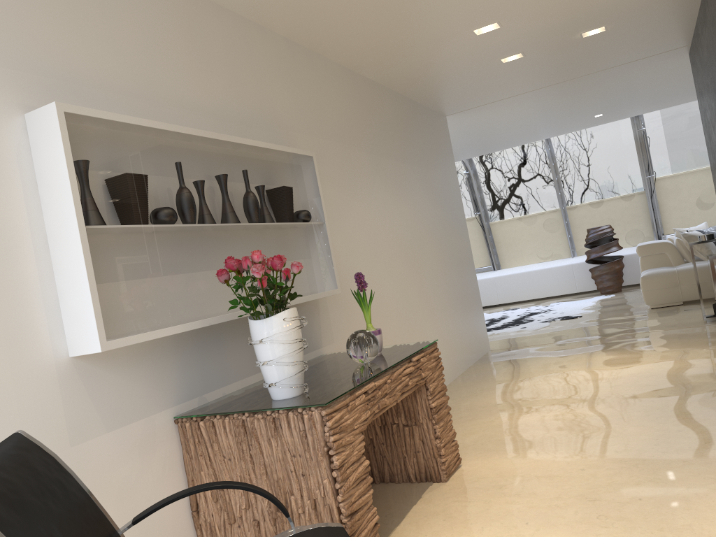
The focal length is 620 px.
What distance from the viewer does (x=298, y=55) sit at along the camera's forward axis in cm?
438

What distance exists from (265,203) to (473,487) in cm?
187

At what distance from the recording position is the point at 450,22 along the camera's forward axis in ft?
14.9

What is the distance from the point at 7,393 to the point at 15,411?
7cm

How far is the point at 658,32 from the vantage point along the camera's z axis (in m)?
5.77

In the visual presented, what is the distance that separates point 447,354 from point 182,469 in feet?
12.4

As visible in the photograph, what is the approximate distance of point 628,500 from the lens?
276 cm

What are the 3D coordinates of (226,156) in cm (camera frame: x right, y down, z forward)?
(-66, -56, 311)

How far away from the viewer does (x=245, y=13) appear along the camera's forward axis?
3.77 m

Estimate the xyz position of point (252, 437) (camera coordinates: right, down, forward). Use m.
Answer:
(-0.43, 0.69, 2.54)

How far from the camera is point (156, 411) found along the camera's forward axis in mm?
2644

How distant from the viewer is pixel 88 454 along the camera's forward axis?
7.58ft

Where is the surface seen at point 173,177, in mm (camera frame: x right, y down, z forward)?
(-816, -403, 2736)

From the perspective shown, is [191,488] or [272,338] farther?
[272,338]

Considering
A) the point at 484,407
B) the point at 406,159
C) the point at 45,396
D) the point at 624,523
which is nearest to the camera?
the point at 45,396

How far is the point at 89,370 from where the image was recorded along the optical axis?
7.79 ft

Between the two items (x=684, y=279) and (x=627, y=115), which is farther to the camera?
(x=627, y=115)

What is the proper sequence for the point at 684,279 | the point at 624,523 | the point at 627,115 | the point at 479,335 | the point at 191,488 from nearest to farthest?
the point at 191,488, the point at 624,523, the point at 479,335, the point at 684,279, the point at 627,115

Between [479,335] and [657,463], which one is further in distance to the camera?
[479,335]

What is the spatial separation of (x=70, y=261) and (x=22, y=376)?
431 mm

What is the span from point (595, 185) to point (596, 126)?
1142 millimetres

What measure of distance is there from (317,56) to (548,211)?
8.69 meters

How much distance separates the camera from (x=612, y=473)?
10.2 ft
